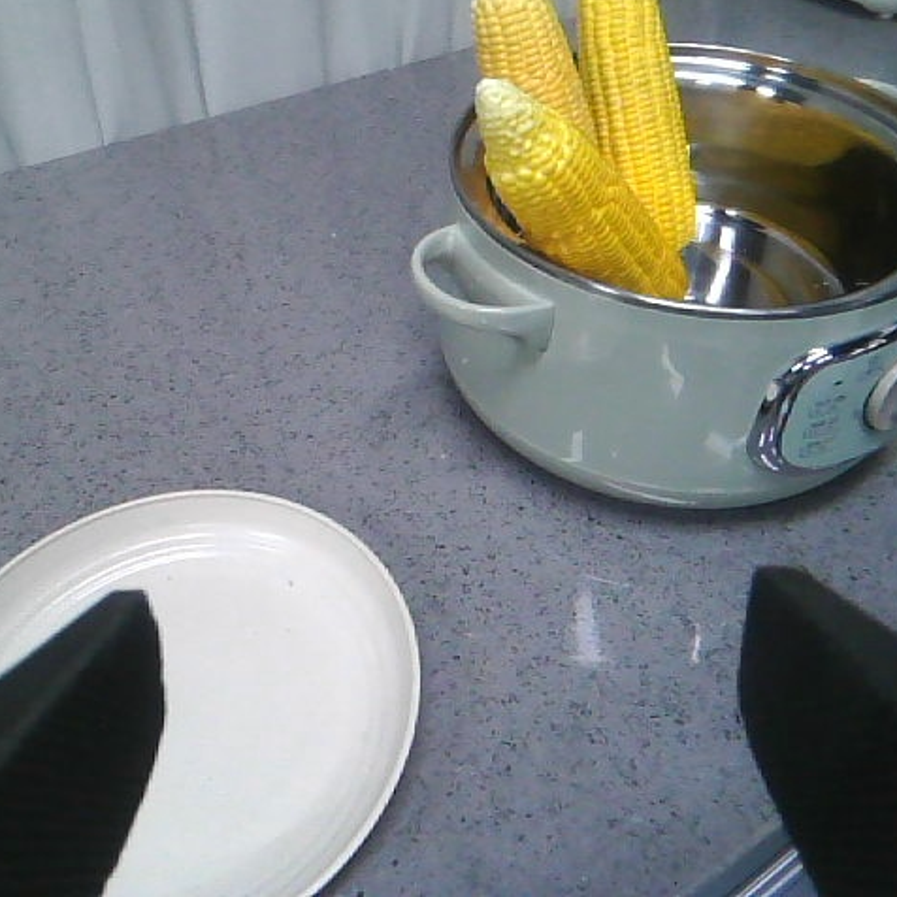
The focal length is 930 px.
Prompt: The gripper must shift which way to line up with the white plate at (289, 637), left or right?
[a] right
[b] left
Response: [b]

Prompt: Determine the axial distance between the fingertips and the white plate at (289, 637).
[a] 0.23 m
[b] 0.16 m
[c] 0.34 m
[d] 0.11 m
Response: [a]

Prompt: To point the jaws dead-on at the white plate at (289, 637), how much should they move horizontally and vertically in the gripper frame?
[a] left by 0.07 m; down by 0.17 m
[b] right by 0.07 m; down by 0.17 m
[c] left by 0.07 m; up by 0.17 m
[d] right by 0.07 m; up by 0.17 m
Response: [a]

